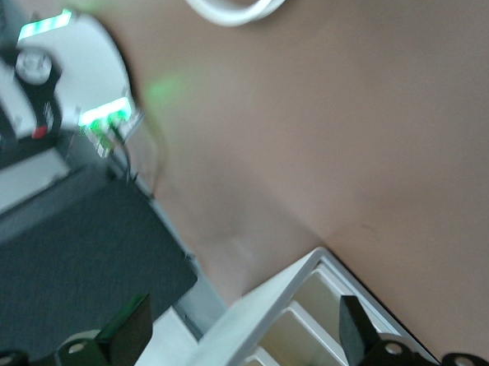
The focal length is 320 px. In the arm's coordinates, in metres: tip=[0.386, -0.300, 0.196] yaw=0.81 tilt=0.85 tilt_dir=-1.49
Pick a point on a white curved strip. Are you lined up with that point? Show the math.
White curved strip: at (212, 6)
Where the gripper would land if lowered straight down: (388, 146)
Offset right in the picture: about -0.189 m
Offset up in the picture: about 0.097 m
Picture right, in the arm's axes = (cos(yaw), sin(yaw)) = (cos(0.81), sin(0.81)) = (0.689, 0.724)
Picture up, in the arm's axes = (-sin(yaw), cos(yaw)) = (-0.724, 0.689)
Move = offset right * picture right + offset up * picture up = -0.189 * (0.689, 0.724) + 0.097 * (-0.724, 0.689) = (-0.200, -0.070) m
New position = tip + move = (0.386, -0.300) + (-0.200, -0.070) = (0.186, -0.370) m
Distance to move = sqrt((-0.200)^2 + (-0.070)^2) = 0.212 m
Lined up (within 0.02 m)? 0.212 >= 0.02, so no
